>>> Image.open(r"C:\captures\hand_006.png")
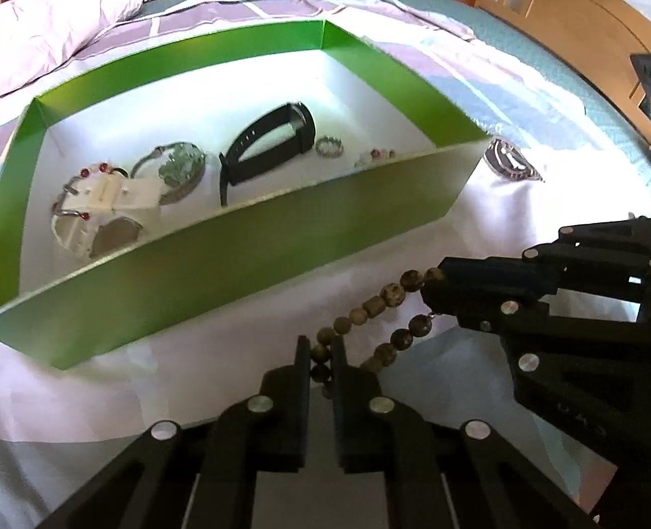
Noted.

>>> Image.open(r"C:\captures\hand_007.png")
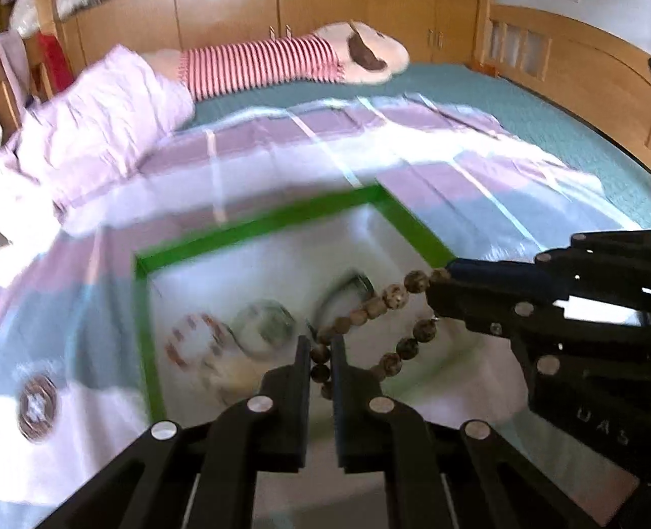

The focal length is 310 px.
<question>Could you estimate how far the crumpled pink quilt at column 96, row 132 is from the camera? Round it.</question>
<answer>17 inches</answer>
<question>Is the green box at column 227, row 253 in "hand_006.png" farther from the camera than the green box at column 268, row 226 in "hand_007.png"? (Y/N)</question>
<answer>N</answer>
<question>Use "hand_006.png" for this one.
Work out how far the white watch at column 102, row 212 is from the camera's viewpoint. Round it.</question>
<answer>4 inches</answer>
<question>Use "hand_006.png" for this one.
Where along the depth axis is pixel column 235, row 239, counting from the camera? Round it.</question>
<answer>4 inches</answer>
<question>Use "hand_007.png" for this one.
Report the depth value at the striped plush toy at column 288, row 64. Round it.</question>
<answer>33 inches</answer>
